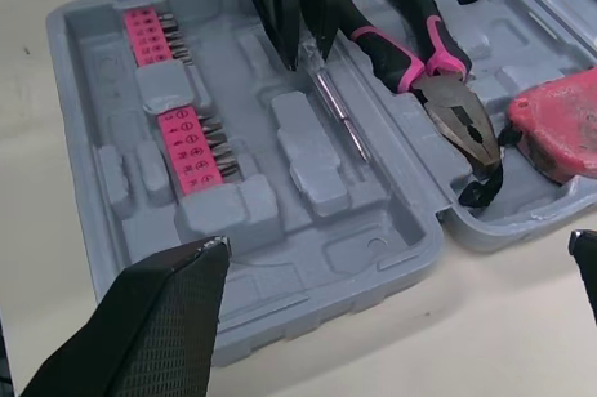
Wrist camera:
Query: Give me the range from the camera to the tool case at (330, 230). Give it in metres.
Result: Its depth is about 0.193 m.
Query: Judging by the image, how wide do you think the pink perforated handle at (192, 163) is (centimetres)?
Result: Around 1.6 cm, I'd say.
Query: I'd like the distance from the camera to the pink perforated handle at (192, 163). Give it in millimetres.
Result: It's roughly 198 mm from the lens.
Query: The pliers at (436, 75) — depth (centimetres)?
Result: Estimated at 24.2 cm.
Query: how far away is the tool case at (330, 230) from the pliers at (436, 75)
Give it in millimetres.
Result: I'd say 99 mm.
